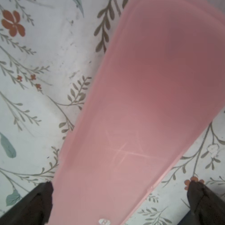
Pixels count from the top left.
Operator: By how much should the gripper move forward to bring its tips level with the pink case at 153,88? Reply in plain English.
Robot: The forward offset of the pink case at 153,88 from the gripper's fingertips along the gripper's pointing direction is 3.1 cm.
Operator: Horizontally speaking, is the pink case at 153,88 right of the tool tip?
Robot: yes
